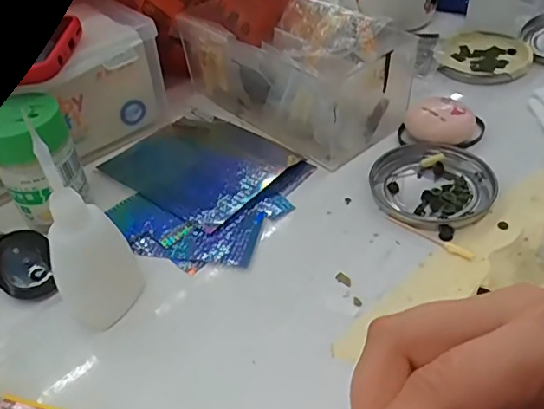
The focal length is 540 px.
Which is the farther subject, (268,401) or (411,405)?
(268,401)

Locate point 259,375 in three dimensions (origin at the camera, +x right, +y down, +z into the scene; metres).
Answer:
(-0.006, 0.085, 0.266)

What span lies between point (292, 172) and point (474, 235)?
5.07 inches

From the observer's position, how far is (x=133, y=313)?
30.0 centimetres

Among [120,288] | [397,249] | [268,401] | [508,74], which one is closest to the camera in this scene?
[268,401]

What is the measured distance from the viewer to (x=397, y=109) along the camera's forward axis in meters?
0.416

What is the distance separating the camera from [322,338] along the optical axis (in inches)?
11.01

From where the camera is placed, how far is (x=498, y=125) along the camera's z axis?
0.422m

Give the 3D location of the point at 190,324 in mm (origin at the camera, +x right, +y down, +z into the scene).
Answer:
(-45, 65, 292)

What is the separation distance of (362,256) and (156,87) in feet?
0.708

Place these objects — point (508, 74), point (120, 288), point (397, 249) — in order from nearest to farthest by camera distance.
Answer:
1. point (120, 288)
2. point (397, 249)
3. point (508, 74)

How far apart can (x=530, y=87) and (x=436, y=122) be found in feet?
0.382

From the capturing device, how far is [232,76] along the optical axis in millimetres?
421

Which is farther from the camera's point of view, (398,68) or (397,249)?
(398,68)

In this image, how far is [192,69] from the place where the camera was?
18.43 inches

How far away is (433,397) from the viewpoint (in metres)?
0.137

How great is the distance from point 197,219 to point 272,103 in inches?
4.42

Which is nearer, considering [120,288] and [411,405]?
[411,405]

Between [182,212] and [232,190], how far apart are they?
0.038 meters

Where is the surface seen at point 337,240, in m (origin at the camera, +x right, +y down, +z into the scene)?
(0.041, 0.022, 0.333)

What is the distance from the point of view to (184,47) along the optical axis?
0.453 m

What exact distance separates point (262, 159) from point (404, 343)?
0.252 m

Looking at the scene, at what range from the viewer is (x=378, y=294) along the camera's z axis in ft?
0.984
